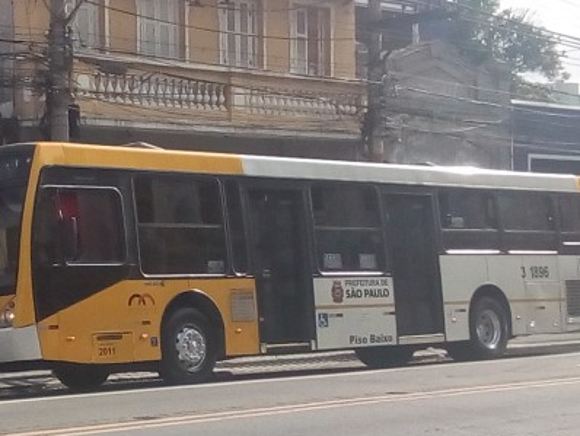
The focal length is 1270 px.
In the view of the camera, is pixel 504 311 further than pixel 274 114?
No

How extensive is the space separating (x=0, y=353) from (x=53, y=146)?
2.56 m

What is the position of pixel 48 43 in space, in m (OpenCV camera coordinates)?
(-3.80, -2.76, 19.88)

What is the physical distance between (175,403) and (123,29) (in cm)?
1151

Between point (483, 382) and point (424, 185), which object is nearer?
point (483, 382)

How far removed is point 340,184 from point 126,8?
7.03 metres

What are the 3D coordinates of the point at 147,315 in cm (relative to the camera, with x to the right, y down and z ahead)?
(-180, 124, 1598)

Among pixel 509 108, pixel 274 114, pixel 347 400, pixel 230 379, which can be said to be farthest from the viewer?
pixel 509 108

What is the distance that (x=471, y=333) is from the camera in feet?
68.3

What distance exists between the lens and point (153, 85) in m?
23.4

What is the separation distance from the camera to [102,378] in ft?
54.8

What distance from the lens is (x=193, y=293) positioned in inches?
656

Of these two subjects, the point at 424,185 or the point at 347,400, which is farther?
the point at 424,185

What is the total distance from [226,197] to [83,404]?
440cm

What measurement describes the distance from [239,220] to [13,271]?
146 inches

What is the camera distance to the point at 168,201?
16599 millimetres

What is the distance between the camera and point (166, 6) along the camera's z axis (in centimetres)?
2461

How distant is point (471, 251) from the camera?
21.0m

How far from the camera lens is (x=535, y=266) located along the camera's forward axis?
22.2 m

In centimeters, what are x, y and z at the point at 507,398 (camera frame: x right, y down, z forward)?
(245, 203, 1431)

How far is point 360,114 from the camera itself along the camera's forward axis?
88.8ft

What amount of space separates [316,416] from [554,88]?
147ft

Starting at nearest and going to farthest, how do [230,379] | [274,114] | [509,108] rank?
1. [230,379]
2. [274,114]
3. [509,108]
